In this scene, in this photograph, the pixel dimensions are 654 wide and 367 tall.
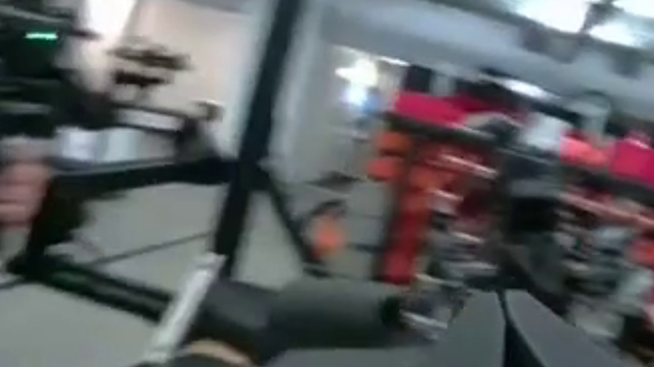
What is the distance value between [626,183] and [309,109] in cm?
299.8

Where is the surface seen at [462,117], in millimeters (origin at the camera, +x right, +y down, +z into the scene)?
(530, -258, 2480)

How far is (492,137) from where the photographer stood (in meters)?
2.299

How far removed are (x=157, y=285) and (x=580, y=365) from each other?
34.38 inches

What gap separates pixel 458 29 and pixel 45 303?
3.115 m

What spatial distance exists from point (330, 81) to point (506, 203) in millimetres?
4231

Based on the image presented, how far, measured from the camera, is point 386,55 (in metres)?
4.695

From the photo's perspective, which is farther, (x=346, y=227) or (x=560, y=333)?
(x=346, y=227)

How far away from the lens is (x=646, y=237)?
7.091 ft

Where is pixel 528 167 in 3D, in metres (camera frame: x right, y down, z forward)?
(0.221, -0.018, 0.686)

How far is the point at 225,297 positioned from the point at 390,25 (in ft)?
14.615

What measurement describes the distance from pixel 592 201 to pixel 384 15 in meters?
2.863

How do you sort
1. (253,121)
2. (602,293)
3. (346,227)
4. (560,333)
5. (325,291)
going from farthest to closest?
1. (346,227)
2. (253,121)
3. (602,293)
4. (325,291)
5. (560,333)

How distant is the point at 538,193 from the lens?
626 millimetres

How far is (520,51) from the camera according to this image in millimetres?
4418

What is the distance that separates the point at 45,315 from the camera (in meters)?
2.852

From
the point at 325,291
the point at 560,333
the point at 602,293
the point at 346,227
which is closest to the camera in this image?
the point at 560,333

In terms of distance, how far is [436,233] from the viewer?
249.0cm

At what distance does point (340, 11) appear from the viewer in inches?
188.39

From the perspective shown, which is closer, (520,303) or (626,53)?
(520,303)

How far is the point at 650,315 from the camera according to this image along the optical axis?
206.1 cm

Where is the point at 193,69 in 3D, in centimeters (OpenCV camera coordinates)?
(-88.8, -78.0, 467.3)

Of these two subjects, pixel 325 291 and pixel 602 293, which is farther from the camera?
pixel 602 293
